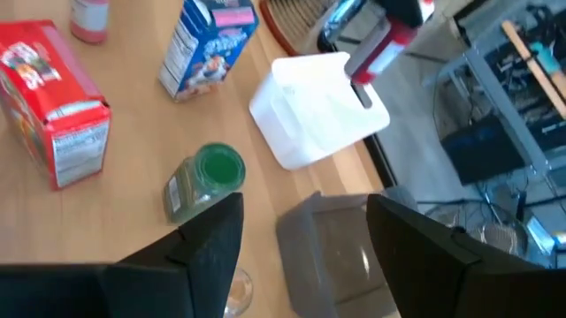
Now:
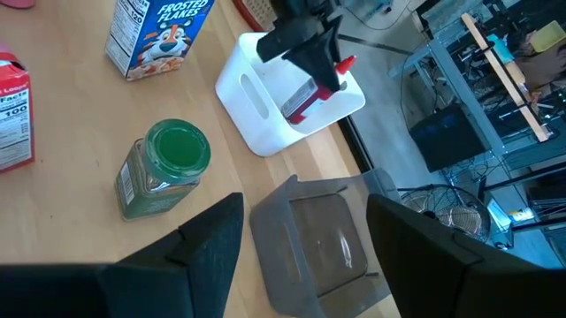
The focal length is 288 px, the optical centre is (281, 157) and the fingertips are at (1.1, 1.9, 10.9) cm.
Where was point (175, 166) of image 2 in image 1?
[216, 183]
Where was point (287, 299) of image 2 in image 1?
[307, 303]
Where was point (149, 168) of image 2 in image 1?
[194, 184]
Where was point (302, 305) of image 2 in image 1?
[320, 310]
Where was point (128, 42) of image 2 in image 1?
[178, 71]
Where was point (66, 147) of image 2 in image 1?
[125, 161]
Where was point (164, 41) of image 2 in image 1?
[207, 68]
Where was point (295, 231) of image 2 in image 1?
[316, 241]
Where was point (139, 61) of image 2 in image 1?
[186, 86]
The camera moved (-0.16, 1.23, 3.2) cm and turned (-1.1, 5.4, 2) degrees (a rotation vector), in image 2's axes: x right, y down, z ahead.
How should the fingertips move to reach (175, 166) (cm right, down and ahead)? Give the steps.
Match in image 1: (216, 183)
Lens distortion: small
Without the rotation = (216, 183) rotated by (1.1, -5.4, -2) degrees = (188, 181)
Disparity in y = 181 − 166 = 15 px
Pixels from centre = 181 − 157 = 24 px
Depth = (focal length × move down − pixels from centre × move ahead) / disparity = (288 × 1.23 − 24 × 3.2) / 15 = (354.24 − 76.8) / 15 = 277.44 / 15 = 18.5 cm
Right of the camera = (x − centre x) × depth / focal length = (175 − 281) × 18.5 / 288 = -6.8 cm
Down from the camera = (y − centre y) × depth / focal length = (166 − 157) × 18.5 / 288 = 0.6 cm
Offset = (right, down, depth) − fingertips = (-6.8, 0.6, 18.5) − (1.1, 1.9, 10.9) = (-7.9, -1.3, 7.6) cm
Between the fingers? no
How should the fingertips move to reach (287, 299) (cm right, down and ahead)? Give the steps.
Match in image 1: (307, 303)
Lens distortion: small
Without the rotation = (307, 303) rotated by (1.1, -5.4, -2) degrees = (285, 295)
Disparity in y = 295 − 299 = -4 px, too small to triangulate
Depth by eye ≈ 27.4 cm
Right of the camera = (x − centre x) × depth / focal length = (287 − 281) × 27.4 / 288 = 0.6 cm
Down from the camera = (y − centre y) × depth / focal length = (299 − 157) × 27.4 / 288 = 13.5 cm
Offset = (right, down, depth) − fingertips = (0.6, 13.5, 27.4) − (1.1, 1.9, 10.9) = (-0.5, 11.6, 16.5) cm
Between the fingers? no
